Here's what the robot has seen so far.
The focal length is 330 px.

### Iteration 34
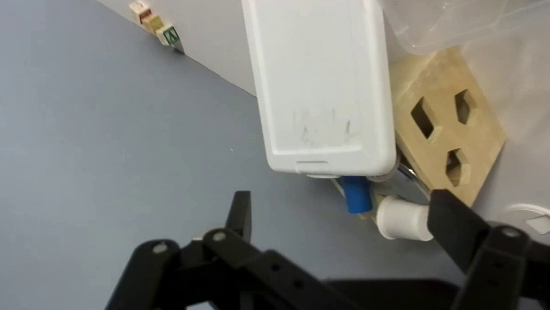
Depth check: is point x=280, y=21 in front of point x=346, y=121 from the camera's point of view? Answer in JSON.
{"result": false}

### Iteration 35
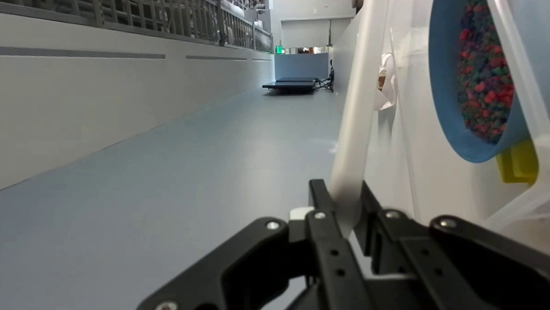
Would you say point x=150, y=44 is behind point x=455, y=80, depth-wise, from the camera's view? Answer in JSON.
{"result": true}

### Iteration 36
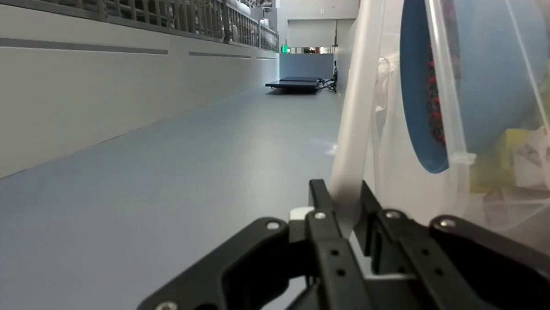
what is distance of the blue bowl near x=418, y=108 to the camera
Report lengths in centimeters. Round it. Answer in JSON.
{"result_cm": 36}
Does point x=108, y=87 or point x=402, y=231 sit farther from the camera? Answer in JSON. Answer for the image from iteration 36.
{"result": "point x=108, y=87"}
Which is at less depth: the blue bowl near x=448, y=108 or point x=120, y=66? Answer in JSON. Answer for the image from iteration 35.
{"result": "blue bowl near x=448, y=108"}
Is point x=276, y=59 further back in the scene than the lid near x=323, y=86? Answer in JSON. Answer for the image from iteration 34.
{"result": true}
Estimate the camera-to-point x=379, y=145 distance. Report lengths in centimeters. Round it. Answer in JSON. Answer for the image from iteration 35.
{"result_cm": 125}
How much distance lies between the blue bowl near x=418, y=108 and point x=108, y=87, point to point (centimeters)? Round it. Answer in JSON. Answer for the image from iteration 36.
{"result_cm": 227}
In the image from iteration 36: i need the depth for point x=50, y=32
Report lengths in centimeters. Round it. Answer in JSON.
{"result_cm": 179}
